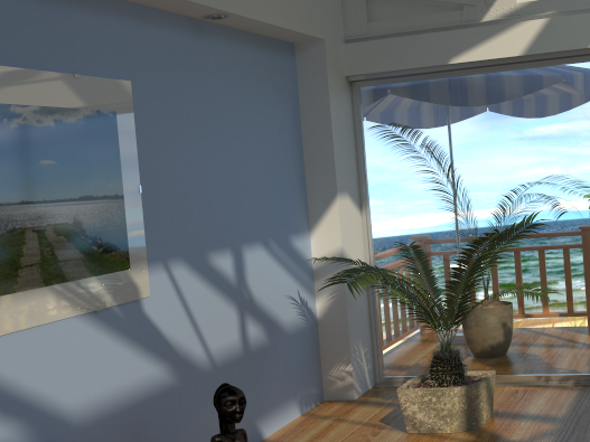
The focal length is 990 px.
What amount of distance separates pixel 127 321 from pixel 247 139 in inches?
59.6

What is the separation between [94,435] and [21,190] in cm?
102

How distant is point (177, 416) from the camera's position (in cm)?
455

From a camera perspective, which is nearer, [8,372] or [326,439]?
[8,372]

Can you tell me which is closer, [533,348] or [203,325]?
[203,325]

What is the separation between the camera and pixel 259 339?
5.37 meters

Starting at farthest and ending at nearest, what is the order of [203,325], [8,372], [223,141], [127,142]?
[223,141] → [203,325] → [127,142] → [8,372]

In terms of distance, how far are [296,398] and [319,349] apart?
1.51 feet

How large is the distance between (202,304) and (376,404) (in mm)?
1576

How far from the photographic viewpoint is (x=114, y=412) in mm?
4111

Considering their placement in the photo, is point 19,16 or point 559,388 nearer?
point 19,16

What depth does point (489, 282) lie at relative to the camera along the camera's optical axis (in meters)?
6.11

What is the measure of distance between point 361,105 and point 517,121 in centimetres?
102

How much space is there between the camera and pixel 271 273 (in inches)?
219

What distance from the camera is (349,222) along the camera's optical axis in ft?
20.3

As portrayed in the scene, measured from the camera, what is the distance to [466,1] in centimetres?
596

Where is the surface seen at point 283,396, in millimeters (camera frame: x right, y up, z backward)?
(-60, -987, -5608)

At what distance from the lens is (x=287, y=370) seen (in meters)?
5.67

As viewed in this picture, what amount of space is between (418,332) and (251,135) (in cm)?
179

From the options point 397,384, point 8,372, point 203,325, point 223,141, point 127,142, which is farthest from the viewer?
point 397,384

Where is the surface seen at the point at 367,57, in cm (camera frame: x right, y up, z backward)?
(46, 102, -620)

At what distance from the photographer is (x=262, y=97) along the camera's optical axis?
5.60 meters

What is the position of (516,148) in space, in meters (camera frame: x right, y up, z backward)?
(1.36, 0.45, -5.98)
